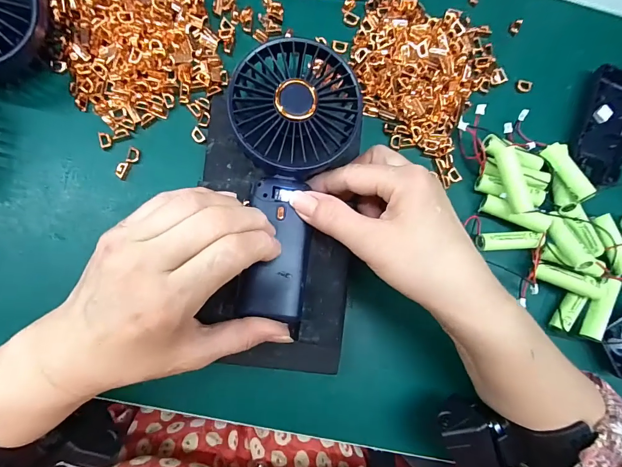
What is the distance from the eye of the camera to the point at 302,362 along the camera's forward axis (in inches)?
9.86

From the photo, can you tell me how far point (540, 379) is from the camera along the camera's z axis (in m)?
0.214

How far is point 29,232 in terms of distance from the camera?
0.250 metres

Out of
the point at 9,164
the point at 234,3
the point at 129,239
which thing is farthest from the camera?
the point at 234,3

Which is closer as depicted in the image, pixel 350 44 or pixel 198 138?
pixel 198 138

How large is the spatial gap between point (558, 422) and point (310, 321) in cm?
16.1

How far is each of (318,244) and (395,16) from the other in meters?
0.204

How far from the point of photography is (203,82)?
28.0cm

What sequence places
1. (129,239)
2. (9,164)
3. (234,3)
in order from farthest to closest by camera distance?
1. (234,3)
2. (9,164)
3. (129,239)

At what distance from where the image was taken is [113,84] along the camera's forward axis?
266mm

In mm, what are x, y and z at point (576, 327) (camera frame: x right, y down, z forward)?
(213, 77, 300)

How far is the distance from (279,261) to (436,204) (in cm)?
9.9

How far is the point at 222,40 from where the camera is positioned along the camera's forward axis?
28.7 cm

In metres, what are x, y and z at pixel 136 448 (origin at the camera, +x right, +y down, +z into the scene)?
(-0.141, 0.174, 0.270)

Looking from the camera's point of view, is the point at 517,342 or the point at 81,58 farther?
the point at 81,58

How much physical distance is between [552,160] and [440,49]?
127 millimetres

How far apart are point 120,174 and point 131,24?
112 millimetres

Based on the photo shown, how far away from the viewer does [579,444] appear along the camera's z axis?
0.708ft

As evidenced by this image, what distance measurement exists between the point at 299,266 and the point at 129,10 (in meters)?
0.230

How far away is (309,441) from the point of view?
29.3cm

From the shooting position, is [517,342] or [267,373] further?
[267,373]

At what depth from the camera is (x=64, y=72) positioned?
26.8 centimetres

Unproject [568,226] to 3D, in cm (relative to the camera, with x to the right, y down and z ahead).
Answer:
(20.5, -0.4, 30.2)
